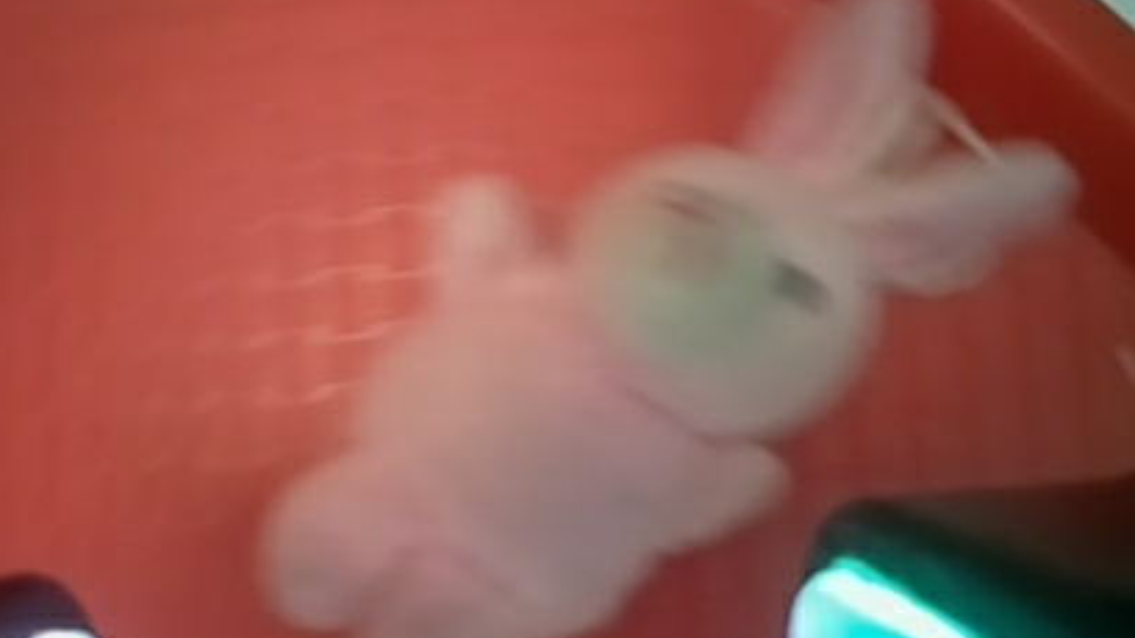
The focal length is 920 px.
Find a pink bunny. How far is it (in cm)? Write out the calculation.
Position in the image: (550, 439)
Edges: (270, 596), (939, 105)
Span in pixels = sqrt((939 - 270)**2 + (596 - 105)**2) = 830 px
Real span ~ 12.4 cm
Distance = focal length * real span / span in pixels = 920 * 12.4 / 830 = 13.7 cm
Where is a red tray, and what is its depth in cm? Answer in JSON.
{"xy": [62, 79], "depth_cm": 14.3}
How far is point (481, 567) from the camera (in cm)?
13.5
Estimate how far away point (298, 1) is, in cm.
14.2
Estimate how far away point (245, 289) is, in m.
0.140
